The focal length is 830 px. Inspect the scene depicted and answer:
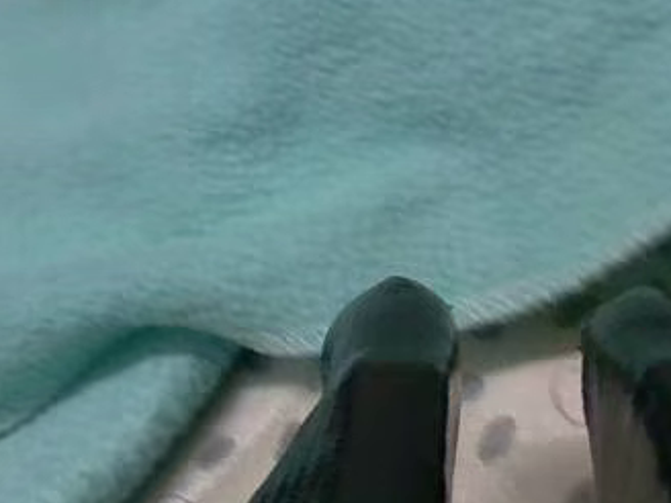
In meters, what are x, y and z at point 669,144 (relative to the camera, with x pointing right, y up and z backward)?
(0.051, 0.016, -0.120)

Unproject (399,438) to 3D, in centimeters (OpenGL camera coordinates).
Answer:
(0.5, -1.6, -6.8)

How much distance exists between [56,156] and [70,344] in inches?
2.34

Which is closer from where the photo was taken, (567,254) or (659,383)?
(659,383)

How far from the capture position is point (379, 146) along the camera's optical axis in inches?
5.93

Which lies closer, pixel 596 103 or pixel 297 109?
pixel 596 103

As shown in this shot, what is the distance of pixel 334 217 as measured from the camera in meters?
0.149

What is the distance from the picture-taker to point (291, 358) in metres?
0.160

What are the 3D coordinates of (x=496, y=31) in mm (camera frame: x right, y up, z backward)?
(27, 37, -138)

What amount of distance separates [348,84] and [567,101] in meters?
0.042

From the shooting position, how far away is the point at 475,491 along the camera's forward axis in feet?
0.419

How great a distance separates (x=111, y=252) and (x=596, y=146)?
0.104 m

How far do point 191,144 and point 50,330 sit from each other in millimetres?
49

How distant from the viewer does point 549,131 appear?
5.25 inches

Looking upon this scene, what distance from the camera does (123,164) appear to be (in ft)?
0.621

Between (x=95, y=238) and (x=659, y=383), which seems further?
(x=95, y=238)

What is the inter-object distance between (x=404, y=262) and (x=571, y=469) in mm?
44

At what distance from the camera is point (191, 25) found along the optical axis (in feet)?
0.608

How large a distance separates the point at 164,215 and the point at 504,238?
7.5 cm

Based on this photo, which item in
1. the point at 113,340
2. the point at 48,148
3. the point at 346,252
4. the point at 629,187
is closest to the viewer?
the point at 629,187

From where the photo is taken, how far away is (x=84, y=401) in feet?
0.547

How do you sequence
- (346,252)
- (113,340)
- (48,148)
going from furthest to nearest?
(48,148) > (113,340) > (346,252)

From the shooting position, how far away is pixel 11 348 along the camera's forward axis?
18.5cm
